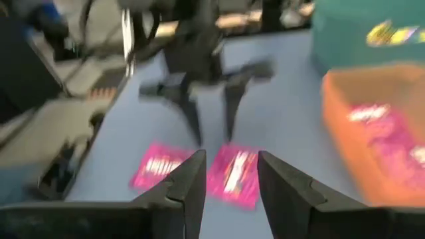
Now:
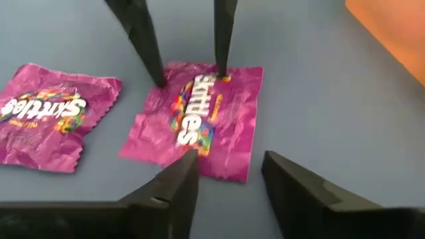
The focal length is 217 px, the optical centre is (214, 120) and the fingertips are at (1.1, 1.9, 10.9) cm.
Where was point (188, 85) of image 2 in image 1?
[232, 159]
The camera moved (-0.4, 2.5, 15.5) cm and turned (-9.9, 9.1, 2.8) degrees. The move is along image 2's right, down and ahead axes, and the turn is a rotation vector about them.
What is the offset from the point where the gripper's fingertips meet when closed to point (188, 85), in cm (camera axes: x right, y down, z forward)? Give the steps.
In image 1: (232, 159)
Lens distortion: small
With the camera's turn undone = (232, 159) rotated by (9.9, -9.1, -2.8) degrees = (198, 121)
Parallax in y = 121 - 85 = 36 px
Pixels from centre = 121 - 120 = 1 px
Depth = (focal length × move down - pixels from centre × move ahead) / parallax = (217 × 2.5 - 1 × 15.5) / 36 = (542.5 - 15.5) / 36 = 527 / 36 = 14.6 cm
Right of the camera = (x - centre x) × depth / focal length = (188 - 214) × 14.6 / 217 = -1.7 cm
Down from the camera = (y - centre y) × depth / focal length = (85 - 120) × 14.6 / 217 = -2.4 cm
Offset = (right, down, depth) - fingertips = (-1.7, -2.4, 14.6) - (1.1, 1.9, 10.9) = (-2.8, -4.3, 3.7) cm
Would the fingertips close on that exact spot? no
